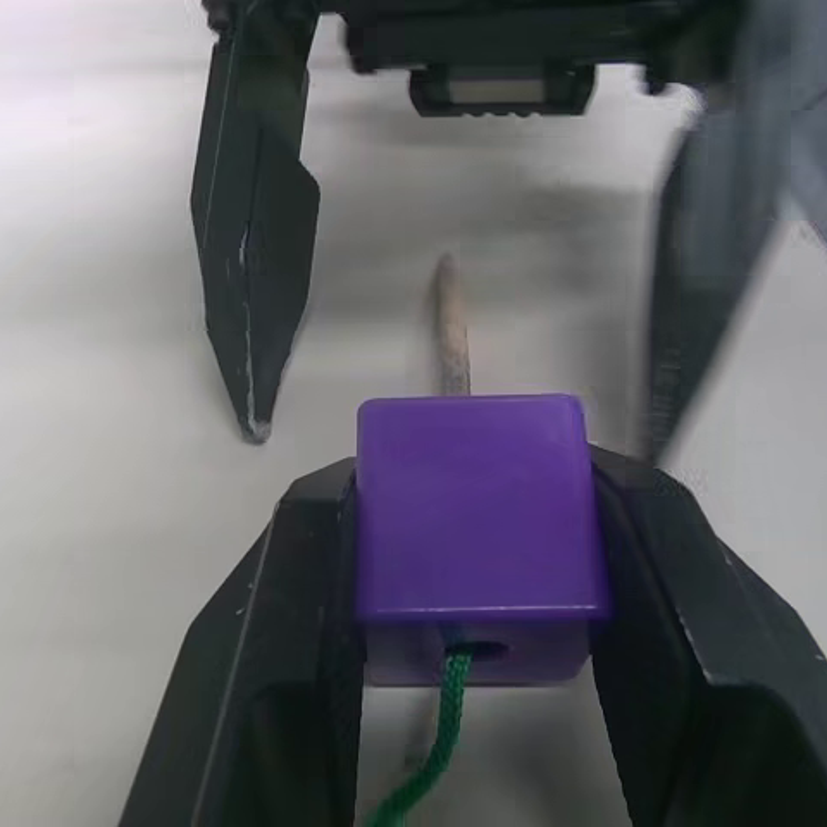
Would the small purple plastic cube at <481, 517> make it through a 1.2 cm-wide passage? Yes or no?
No.
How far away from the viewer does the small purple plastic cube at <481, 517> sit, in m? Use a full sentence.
The range from the camera to the small purple plastic cube at <481, 517> is 0.078 m.
